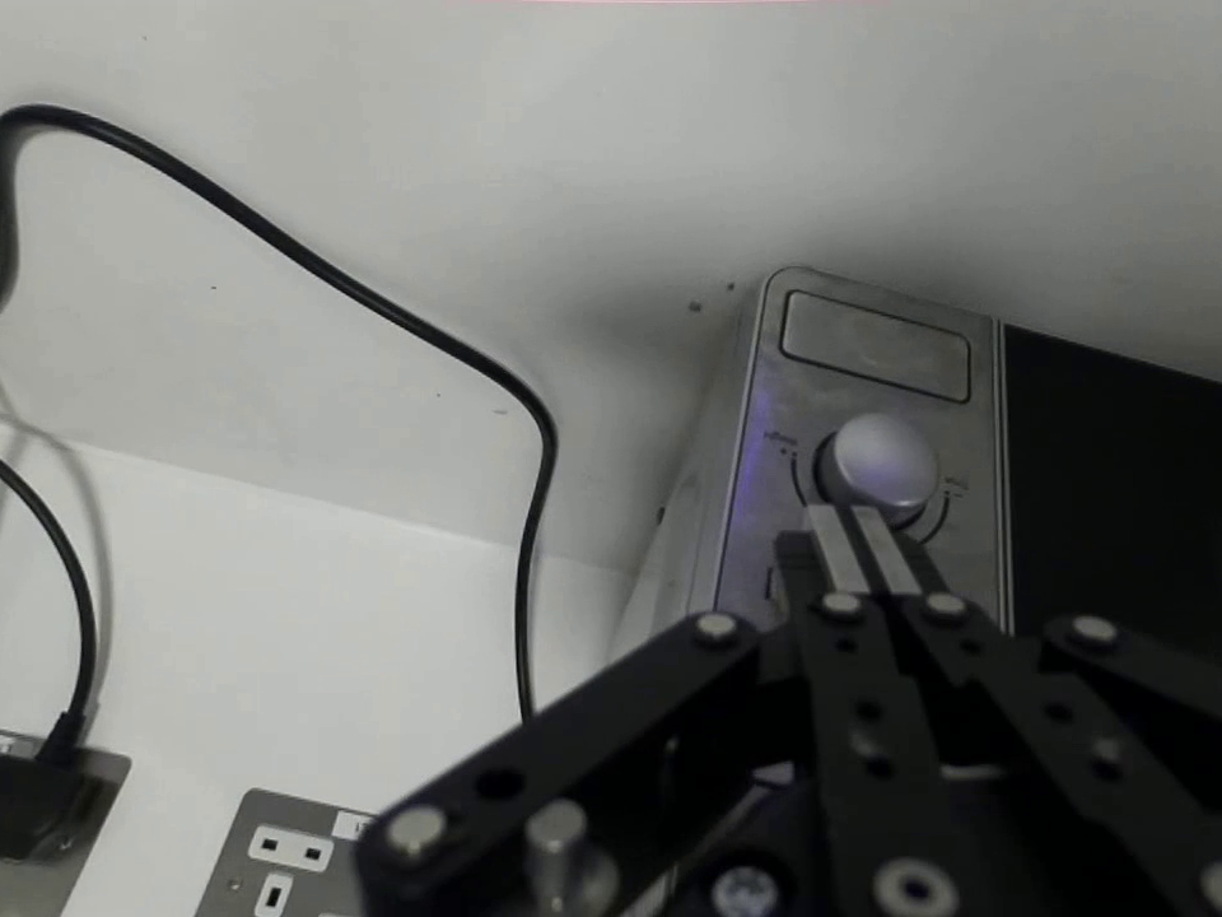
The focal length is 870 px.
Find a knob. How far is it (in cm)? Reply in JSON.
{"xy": [884, 460], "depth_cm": 23.1}
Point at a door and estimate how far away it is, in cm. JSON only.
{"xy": [1142, 496], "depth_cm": 25.5}
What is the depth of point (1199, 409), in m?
0.276
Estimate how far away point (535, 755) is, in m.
0.095
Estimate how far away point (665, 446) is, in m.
0.408
